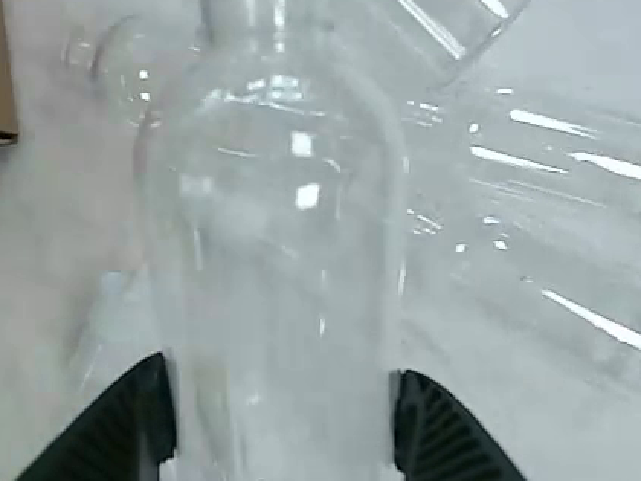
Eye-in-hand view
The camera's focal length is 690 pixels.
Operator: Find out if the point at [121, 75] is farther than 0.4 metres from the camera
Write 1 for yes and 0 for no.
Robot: 0
